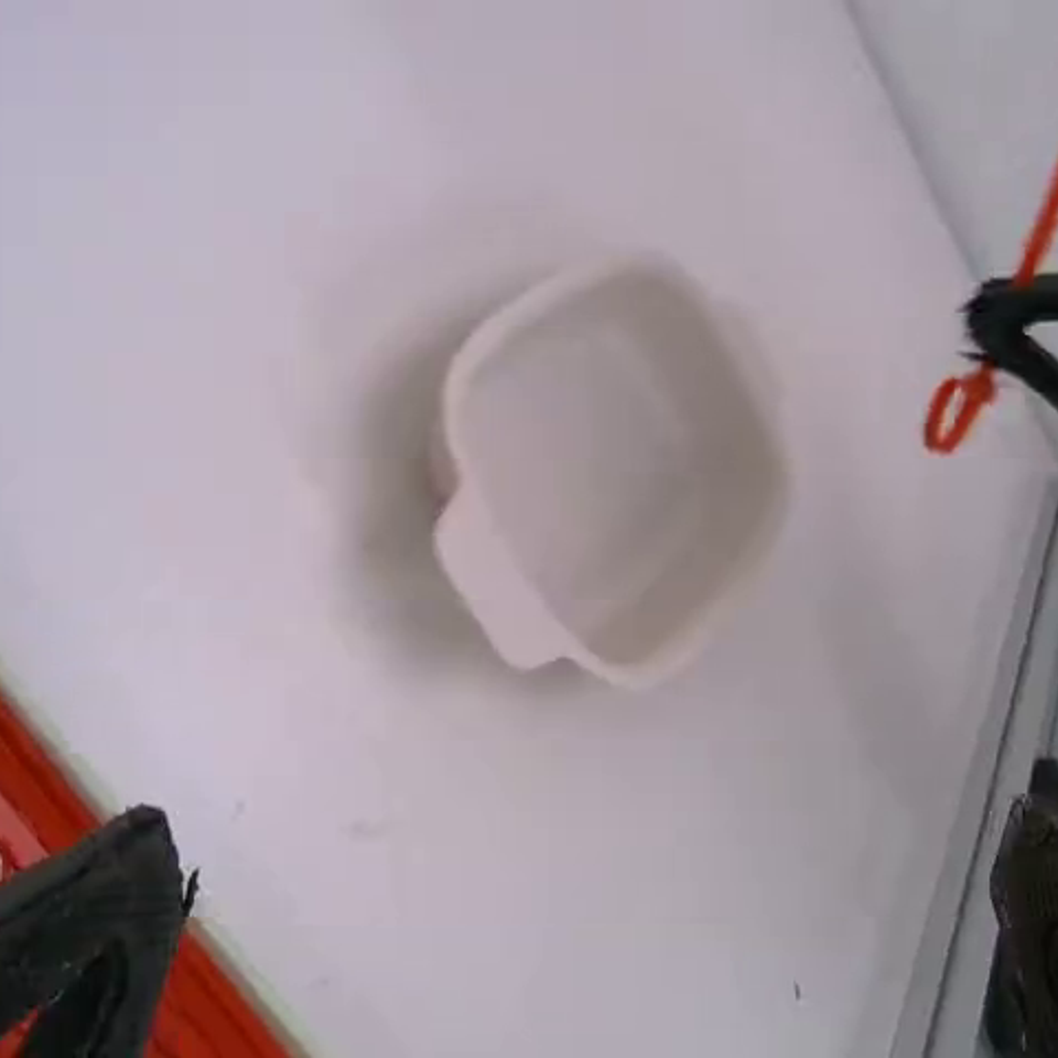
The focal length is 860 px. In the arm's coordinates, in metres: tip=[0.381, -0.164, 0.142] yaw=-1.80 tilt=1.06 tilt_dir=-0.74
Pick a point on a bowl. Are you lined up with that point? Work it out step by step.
Bowl: at (611, 472)
Where the gripper would land if lowered straight down: (137, 879)
Gap right in the picture ≈ 0.165 m
Gap up in the picture ≈ 0.171 m
Picture right, in the arm's axes = (cos(yaw), sin(yaw)) = (cos(-1.80), sin(-1.80)) = (-0.227, -0.974)
Picture up, in the arm's axes = (-sin(yaw), cos(yaw)) = (0.974, -0.227)
Move = gap right · picture right + gap up · picture up = 0.165 · (-0.227, -0.974) + 0.171 · (0.974, -0.227) = (0.129, -0.200) m
Target = tip + move = (0.381, -0.164) + (0.129, -0.200) = (0.510, -0.364) m
Length of the move = √(0.129² + (-0.200)²) = 0.238 m
Lined up (within 0.02 m)? 0.238 ≥ 0.02, so no
